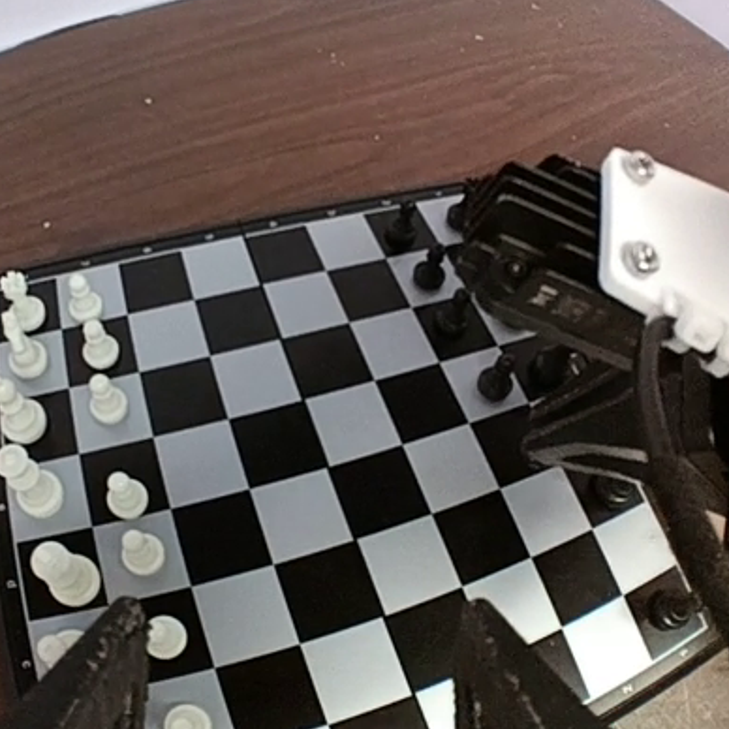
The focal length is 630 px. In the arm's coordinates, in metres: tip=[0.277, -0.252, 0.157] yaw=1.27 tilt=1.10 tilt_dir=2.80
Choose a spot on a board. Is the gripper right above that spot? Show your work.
Board: at (344, 493)
Spot straight below the gripper: (278, 684)
Gap right in the image ≈ 0.025 m
Gap up in the image ≈ 0.075 m
Image right, in the arm's axes = (cos(yaw), sin(yaw)) = (cos(1.27), sin(1.27)) = (0.296, 0.955)
Image up, in the arm's axes = (-sin(yaw), cos(yaw)) = (-0.955, 0.296)
Move = gap right * image right + gap up * image up = 0.025 * (0.296, 0.955) + 0.075 * (-0.955, 0.296) = (-0.064, 0.046) m
Target = tip + move = (0.277, -0.252) + (-0.064, 0.046) = (0.213, -0.206) m
Length of the move = sqrt((-0.064)^2 + 0.046^2) = 0.079 m
Lined up (within 0.02 m)? 0.079 >= 0.02, so no
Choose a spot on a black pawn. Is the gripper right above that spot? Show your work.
Black pawn: at (427, 275)
Spot straight below the gripper: (278, 684)
Gap right in the image ≈ 0.067 m
Gap up in the image ≈ 0.181 m
Image right, in the arm's axes = (cos(yaw), sin(yaw)) = (cos(1.27), sin(1.27)) = (0.296, 0.955)
Image up, in the arm's axes = (-sin(yaw), cos(yaw)) = (-0.955, 0.296)
Move = gap right * image right + gap up * image up = 0.067 * (0.296, 0.955) + 0.181 * (-0.955, 0.296) = (-0.153, 0.118) m
Target = tip + move = (0.277, -0.252) + (-0.153, 0.118) = (0.124, -0.134) m
Length of the move = sqrt((-0.153)^2 + 0.118^2) = 0.193 m
Lined up (within 0.02 m)? 0.193 >= 0.02, so no
